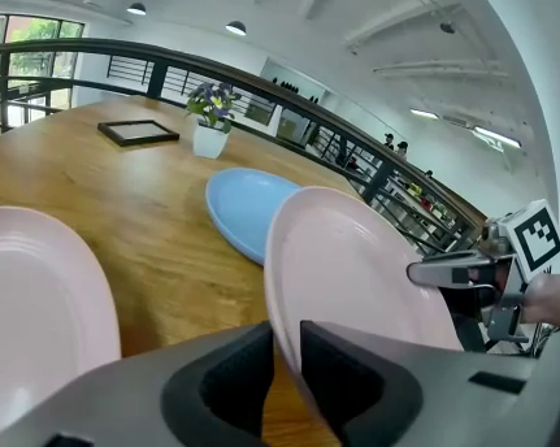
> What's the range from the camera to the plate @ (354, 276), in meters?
0.167 meters.
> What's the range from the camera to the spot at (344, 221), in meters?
0.199 meters.
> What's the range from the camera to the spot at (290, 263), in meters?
0.143 meters.
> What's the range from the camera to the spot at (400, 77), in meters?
4.333 meters.
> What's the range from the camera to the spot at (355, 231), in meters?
0.200 meters.
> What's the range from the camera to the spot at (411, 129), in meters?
5.704 meters.
